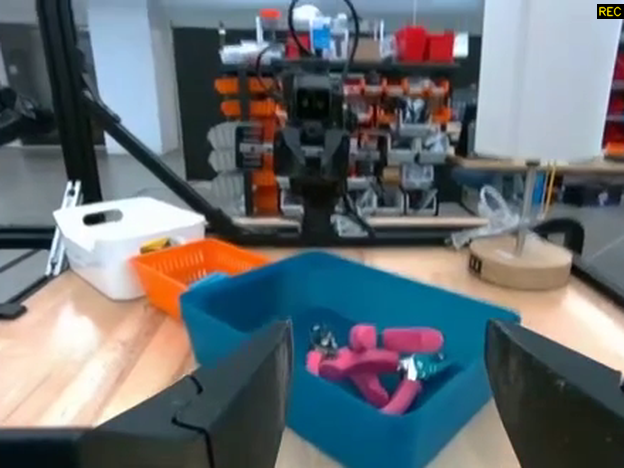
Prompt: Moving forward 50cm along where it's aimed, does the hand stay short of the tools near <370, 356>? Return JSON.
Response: {"answer": false}

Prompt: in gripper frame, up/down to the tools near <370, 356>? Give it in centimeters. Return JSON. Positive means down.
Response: {"down_cm": 15.1}

